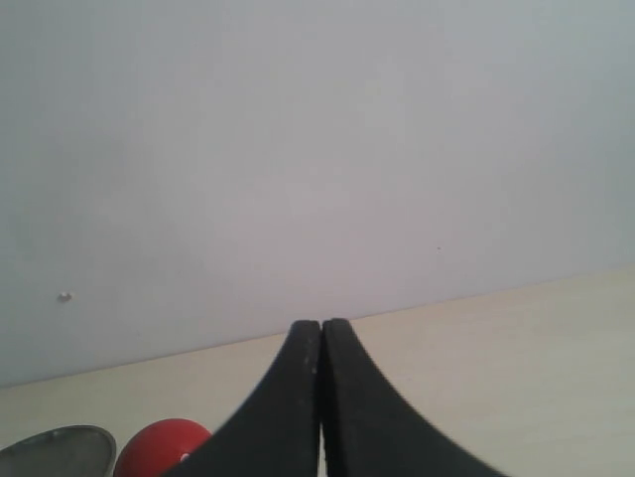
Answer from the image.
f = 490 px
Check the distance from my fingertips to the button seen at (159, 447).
354 millimetres
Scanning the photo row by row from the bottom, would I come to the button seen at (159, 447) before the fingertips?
yes
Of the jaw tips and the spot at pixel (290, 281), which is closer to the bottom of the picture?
the jaw tips
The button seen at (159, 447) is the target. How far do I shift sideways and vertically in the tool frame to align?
129 millimetres to the left; 246 millimetres down
